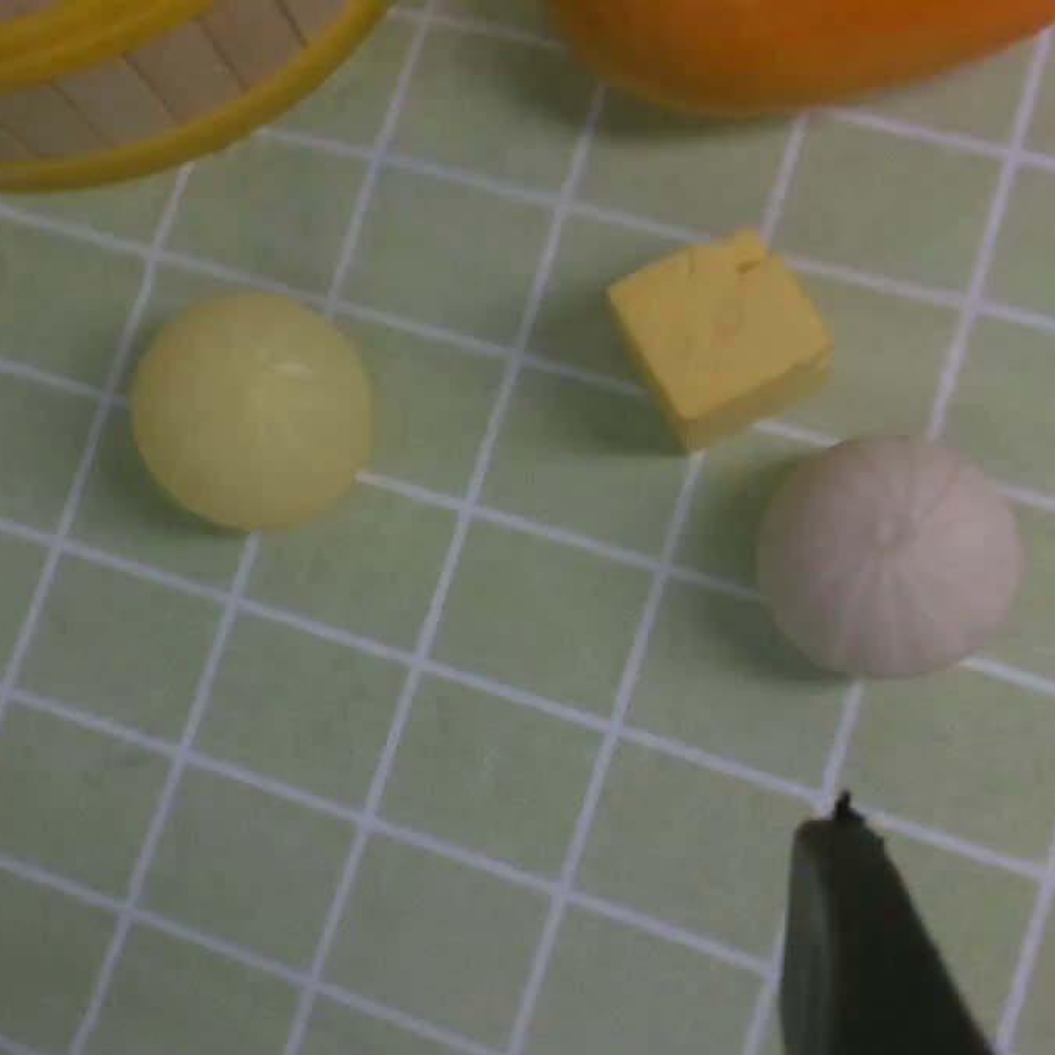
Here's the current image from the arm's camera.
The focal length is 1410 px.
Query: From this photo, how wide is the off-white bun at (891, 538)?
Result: 5 cm.
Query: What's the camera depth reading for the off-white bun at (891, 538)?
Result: 28 cm.
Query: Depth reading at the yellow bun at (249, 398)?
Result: 31 cm.
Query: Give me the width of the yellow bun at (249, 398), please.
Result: 5 cm.
